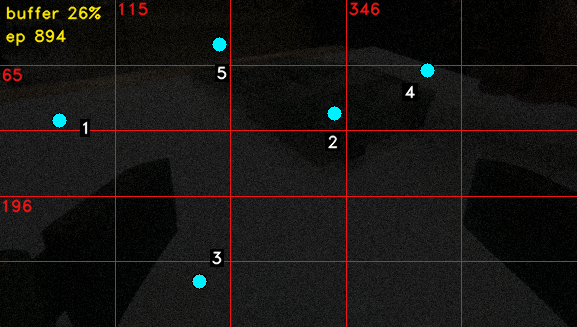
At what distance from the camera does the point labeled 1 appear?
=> 30.2cm from the camera.
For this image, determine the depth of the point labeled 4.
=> The camera is 58.1cm from the point labeled 4.
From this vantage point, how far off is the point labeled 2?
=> Roughly 29.8cm from the viewpoint.
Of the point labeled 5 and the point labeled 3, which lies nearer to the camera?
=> The nearer one is the point labeled 3.
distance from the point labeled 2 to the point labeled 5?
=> Around 152.6cm, point to point.
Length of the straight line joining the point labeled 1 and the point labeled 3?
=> Roughly 25.2cm.
